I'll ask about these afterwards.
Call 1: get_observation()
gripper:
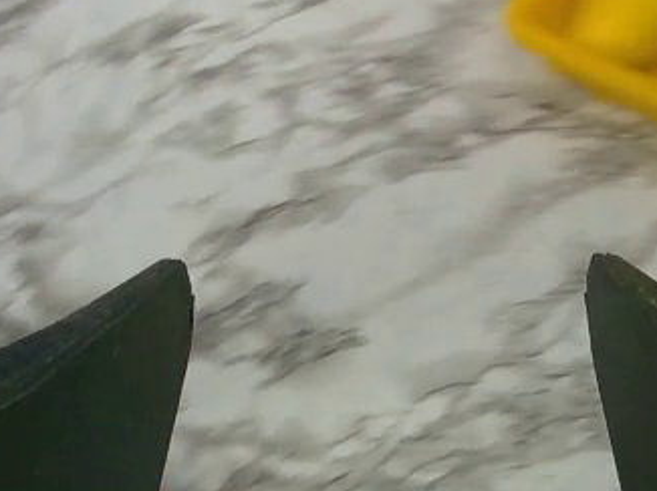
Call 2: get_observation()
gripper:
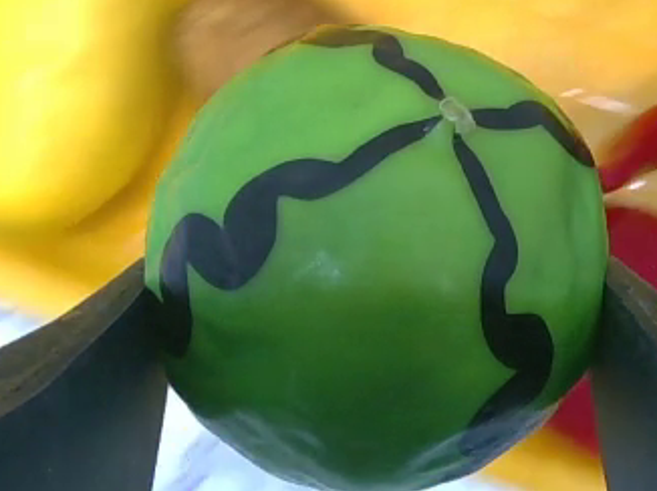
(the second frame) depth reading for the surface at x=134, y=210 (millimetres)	289
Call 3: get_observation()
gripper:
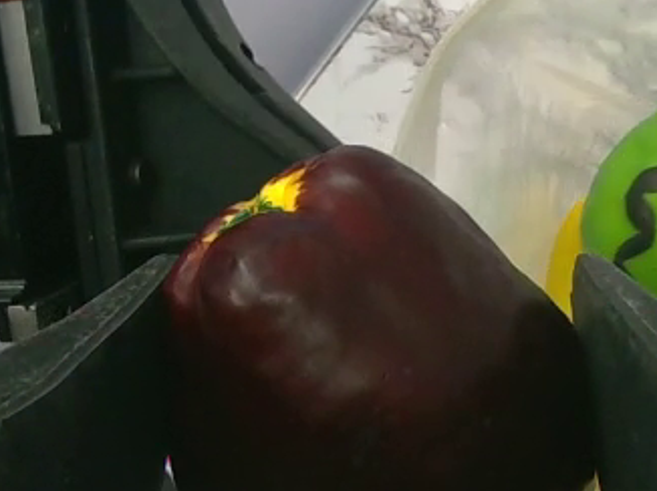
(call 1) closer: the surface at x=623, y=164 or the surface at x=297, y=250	surface at x=623, y=164
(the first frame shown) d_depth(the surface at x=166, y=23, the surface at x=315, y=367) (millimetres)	120
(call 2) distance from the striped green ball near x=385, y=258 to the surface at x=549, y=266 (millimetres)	23
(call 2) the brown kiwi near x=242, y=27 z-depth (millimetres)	247
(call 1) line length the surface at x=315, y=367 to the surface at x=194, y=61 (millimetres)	246
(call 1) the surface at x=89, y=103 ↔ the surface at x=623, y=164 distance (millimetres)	391
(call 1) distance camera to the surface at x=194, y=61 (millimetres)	581
